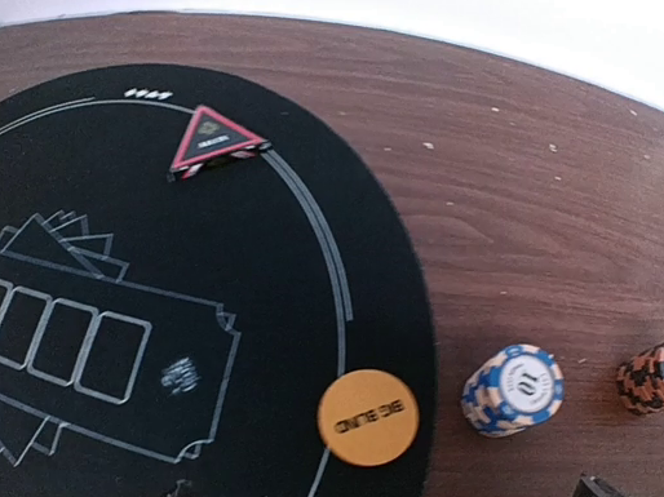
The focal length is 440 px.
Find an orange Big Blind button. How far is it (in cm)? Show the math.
Position in the image: (368, 412)
Opposite edges: (318, 417), (417, 417)
Size in the image = 417 - 318 = 99 px
Physical size ~ 4.9 cm
Depth = focal length * physical size / size in the image = 440 * 4.9 / 99 = 21.8 cm
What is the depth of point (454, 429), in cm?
21.8
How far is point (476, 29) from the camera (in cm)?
39.5
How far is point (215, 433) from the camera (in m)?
0.19
